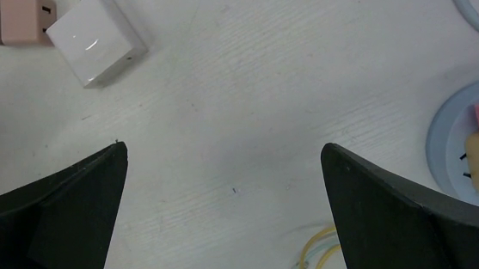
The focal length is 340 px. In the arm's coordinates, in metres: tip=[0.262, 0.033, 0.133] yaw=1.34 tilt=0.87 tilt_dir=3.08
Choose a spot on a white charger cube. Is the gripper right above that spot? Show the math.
White charger cube: pixel (98, 38)
Going straight down, the gripper lands at: (254, 131)
Gap right in the picture: about -0.115 m
Gap up in the picture: about 0.071 m
Picture right, in the arm's axes = (cos(yaw), sin(yaw)) = (cos(1.34), sin(1.34)) = (0.229, 0.973)
Picture up, in the arm's axes = (-sin(yaw), cos(yaw)) = (-0.973, 0.229)
Move = gap right * picture right + gap up * picture up = -0.115 * (0.229, 0.973) + 0.071 * (-0.973, 0.229) = (-0.095, -0.096) m
New position = tip + move = (0.262, 0.033) + (-0.095, -0.096) = (0.167, -0.063) m
Distance to move = sqrt((-0.095)^2 + (-0.096)^2) = 0.135 m
Lined up (within 0.02 m)? 0.135 >= 0.02, so no
